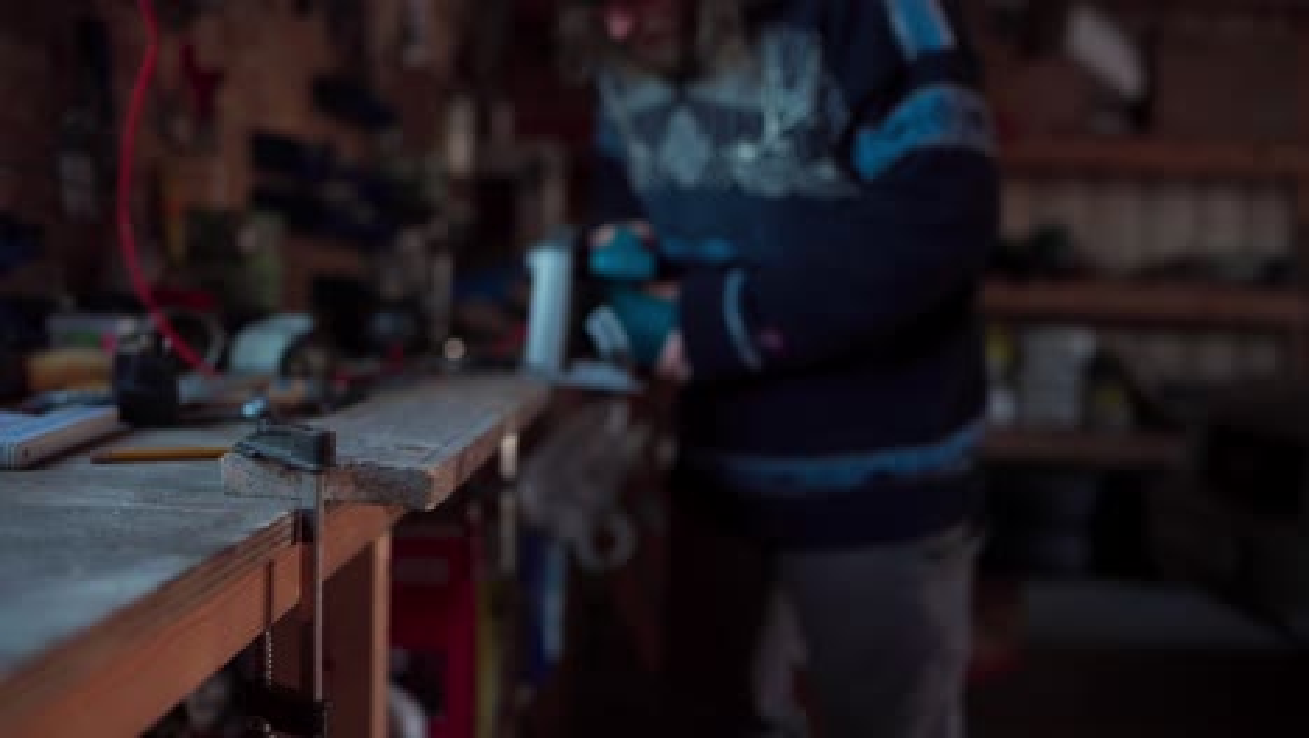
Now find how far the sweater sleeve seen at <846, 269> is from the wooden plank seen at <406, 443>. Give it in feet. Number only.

2.9

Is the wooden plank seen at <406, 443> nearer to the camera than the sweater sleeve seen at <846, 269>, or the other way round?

wooden plank

